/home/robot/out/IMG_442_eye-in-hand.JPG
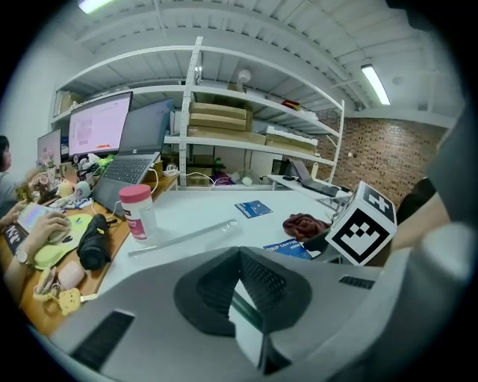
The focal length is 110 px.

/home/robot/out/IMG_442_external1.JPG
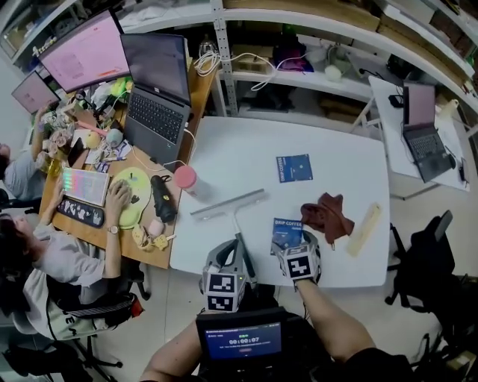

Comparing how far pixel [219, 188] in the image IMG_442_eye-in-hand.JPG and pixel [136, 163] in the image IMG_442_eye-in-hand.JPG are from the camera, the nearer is pixel [136, 163] in the image IMG_442_eye-in-hand.JPG.
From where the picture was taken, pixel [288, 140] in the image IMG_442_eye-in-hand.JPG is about 1.22 m away.
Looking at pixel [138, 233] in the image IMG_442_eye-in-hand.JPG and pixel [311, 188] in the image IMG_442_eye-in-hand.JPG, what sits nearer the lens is pixel [138, 233] in the image IMG_442_eye-in-hand.JPG.
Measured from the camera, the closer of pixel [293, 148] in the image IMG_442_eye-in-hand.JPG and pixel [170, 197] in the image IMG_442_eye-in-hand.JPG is pixel [170, 197] in the image IMG_442_eye-in-hand.JPG.
